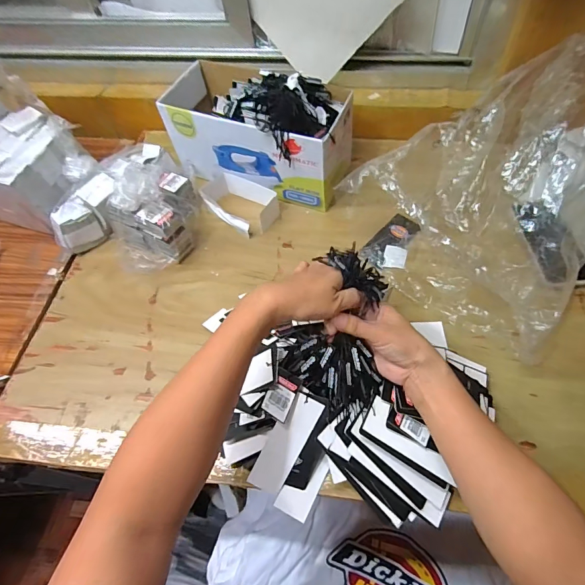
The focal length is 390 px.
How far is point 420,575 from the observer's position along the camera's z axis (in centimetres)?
60.7

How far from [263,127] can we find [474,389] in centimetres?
43.9

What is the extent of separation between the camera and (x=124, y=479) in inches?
10.92

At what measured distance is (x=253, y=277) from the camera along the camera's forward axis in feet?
1.959

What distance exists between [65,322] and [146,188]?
232 millimetres

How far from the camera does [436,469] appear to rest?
36.8 centimetres

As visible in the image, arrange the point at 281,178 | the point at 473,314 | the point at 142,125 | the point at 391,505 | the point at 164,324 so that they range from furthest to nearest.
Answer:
the point at 142,125
the point at 281,178
the point at 164,324
the point at 473,314
the point at 391,505

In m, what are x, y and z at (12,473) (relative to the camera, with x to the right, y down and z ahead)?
(-0.391, 0.256, 0.564)

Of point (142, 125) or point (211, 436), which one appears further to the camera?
point (142, 125)

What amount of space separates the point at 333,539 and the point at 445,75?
81.4 cm

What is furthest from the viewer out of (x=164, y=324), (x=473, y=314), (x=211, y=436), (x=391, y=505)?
(x=164, y=324)

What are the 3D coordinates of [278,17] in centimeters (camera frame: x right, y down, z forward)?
(-1.9, -44.5, 65.3)

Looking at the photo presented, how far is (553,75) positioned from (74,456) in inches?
27.17

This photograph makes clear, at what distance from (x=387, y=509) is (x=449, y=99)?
2.117 feet

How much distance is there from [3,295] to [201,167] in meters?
0.371

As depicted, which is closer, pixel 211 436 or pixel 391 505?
pixel 211 436

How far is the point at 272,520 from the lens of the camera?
2.056 feet

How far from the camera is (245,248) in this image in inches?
24.52

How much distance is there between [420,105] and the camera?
0.667 metres

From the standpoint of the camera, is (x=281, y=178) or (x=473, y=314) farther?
(x=281, y=178)

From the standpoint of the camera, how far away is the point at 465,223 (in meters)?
0.417

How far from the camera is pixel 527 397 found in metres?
0.443

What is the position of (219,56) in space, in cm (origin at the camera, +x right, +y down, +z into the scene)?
(-12.4, -41.3, 71.1)
